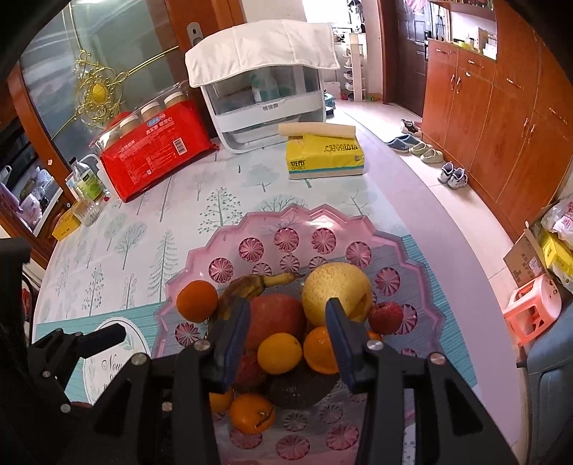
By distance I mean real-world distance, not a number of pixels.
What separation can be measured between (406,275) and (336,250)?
83mm

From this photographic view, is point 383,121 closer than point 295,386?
No

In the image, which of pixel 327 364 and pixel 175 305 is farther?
pixel 175 305

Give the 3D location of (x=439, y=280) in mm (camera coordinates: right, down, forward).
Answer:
(199, 44, 232)

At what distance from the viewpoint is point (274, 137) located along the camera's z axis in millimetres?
465

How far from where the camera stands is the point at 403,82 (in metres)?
1.971

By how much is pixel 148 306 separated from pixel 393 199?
42.4 cm

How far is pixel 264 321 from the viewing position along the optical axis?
18.2 centimetres

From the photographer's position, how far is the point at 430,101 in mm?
1283

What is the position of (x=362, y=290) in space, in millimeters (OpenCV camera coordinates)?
(63, 37, 173)

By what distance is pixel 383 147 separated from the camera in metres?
0.409

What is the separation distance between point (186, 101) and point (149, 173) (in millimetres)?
206

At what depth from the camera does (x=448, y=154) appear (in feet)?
4.509

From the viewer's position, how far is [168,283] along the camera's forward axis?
212 millimetres

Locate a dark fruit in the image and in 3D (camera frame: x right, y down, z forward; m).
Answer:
[301, 390], at (0.012, 0.119, 0.152)

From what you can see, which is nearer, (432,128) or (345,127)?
(345,127)

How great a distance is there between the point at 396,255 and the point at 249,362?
0.550 feet

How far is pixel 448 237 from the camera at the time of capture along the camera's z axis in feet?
0.865
